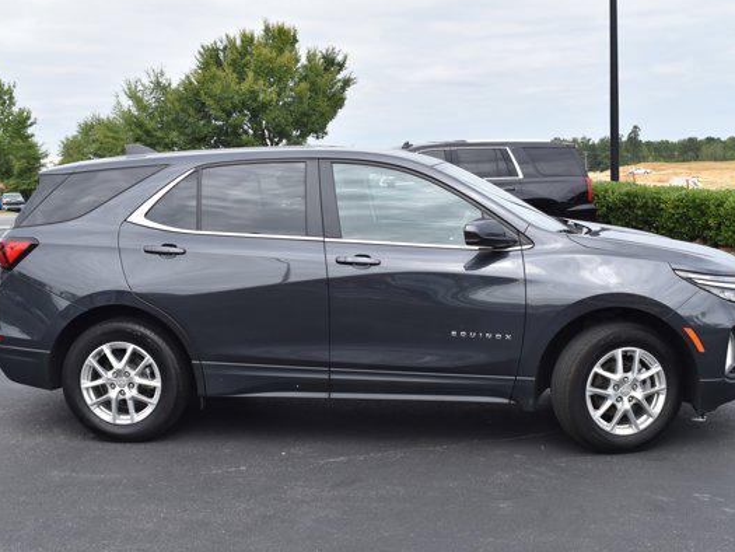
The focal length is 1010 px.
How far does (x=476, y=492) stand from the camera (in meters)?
4.94

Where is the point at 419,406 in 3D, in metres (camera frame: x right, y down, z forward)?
(0.35, 0.88, 6.75)

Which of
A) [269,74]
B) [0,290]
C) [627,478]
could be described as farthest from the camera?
[269,74]

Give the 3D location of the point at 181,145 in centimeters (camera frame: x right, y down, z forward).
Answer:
(-1105, -777, 6013)

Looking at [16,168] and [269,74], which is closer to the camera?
[269,74]

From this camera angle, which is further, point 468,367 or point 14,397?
point 14,397

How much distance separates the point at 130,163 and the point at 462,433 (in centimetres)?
259

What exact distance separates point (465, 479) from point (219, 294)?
174 centimetres

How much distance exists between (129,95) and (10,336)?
221ft

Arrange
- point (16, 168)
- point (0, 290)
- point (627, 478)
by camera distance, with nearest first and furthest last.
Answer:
point (627, 478) → point (0, 290) → point (16, 168)

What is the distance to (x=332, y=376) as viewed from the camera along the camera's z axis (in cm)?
570

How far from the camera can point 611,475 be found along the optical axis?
17.0 ft

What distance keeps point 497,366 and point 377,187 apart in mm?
1226

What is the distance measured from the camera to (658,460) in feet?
17.8

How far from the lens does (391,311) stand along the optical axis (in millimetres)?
5586

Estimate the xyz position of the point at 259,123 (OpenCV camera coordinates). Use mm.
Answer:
(-6559, -9246, 61516)

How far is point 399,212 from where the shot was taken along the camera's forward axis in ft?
18.8

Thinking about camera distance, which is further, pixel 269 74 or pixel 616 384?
pixel 269 74

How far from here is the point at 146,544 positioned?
14.2 feet

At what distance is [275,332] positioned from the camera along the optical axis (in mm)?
5711

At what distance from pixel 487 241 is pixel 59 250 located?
2531 mm

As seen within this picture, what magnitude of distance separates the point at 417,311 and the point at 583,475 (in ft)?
4.06

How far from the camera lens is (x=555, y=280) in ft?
17.9
